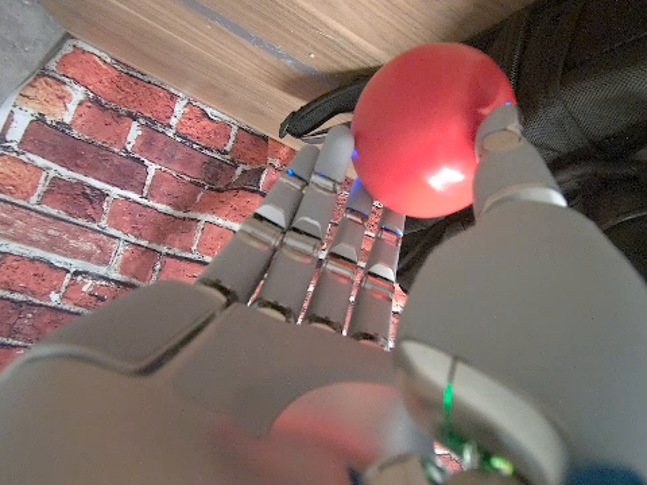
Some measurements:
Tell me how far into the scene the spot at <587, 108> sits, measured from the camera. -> 0.140 m.
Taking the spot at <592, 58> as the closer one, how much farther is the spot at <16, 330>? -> 0.440 m.
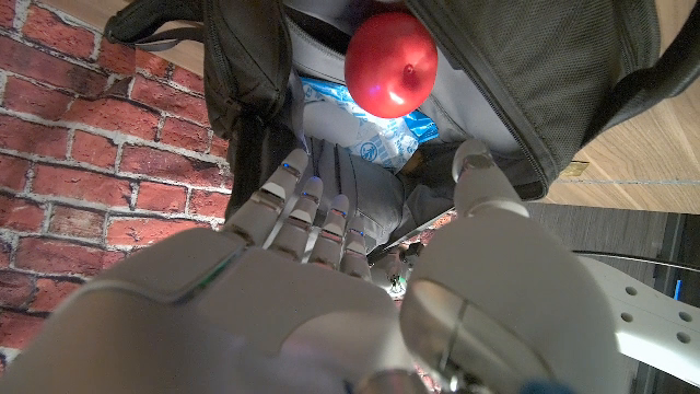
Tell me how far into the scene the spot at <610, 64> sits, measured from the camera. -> 0.139 m.
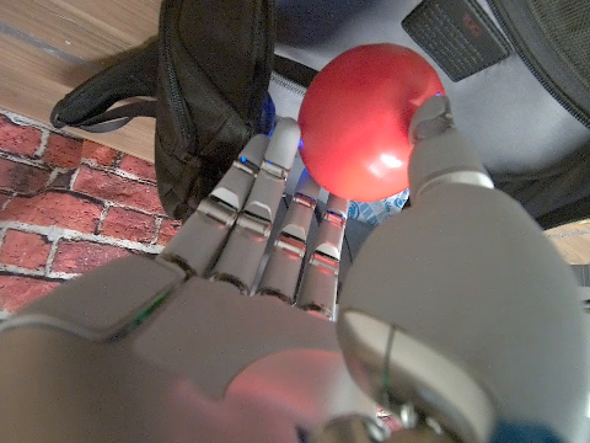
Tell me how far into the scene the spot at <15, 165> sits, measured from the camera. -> 0.562 m.
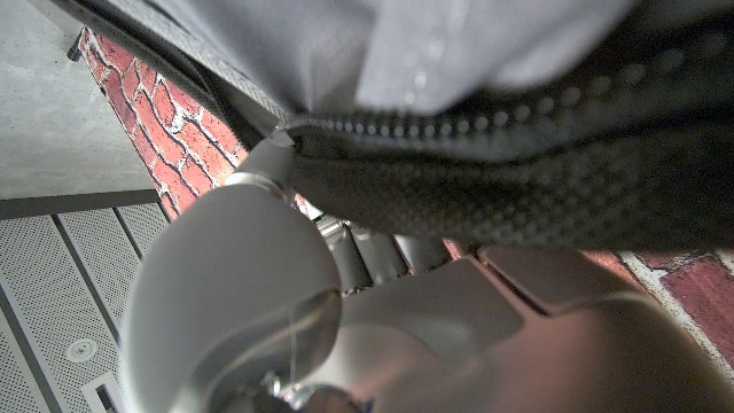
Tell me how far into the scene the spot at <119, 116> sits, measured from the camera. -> 0.651 m.
